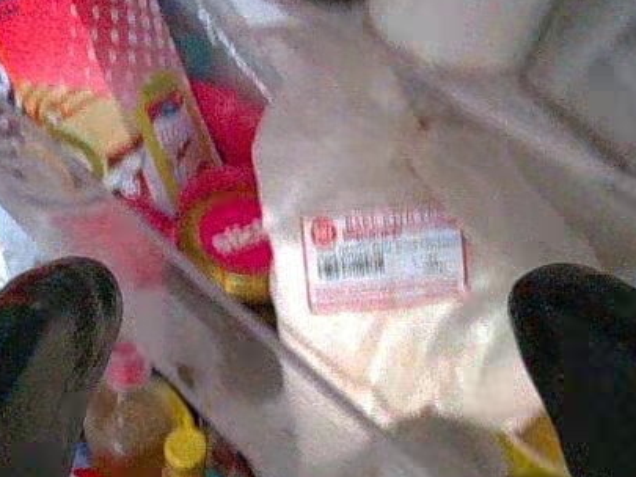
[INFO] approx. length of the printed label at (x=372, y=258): 6.1 centimetres
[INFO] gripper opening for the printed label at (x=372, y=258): 3.9 centimetres
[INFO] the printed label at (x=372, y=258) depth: 24.7 centimetres
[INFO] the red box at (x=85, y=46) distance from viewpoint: 32.9 centimetres
